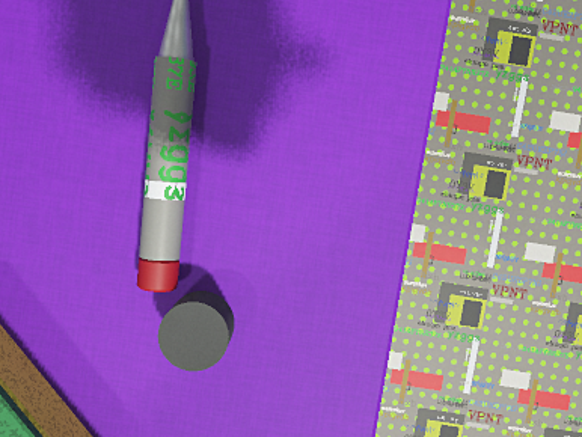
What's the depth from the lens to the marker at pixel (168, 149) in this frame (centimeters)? roughly 24.3 centimeters
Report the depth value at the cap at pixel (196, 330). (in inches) roughly 9.7 inches
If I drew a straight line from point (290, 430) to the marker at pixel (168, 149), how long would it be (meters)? roughly 0.134 meters
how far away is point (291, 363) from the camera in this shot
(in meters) roughly 0.267 meters
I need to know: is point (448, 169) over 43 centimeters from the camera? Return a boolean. true
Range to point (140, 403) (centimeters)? roughly 27.1 centimeters
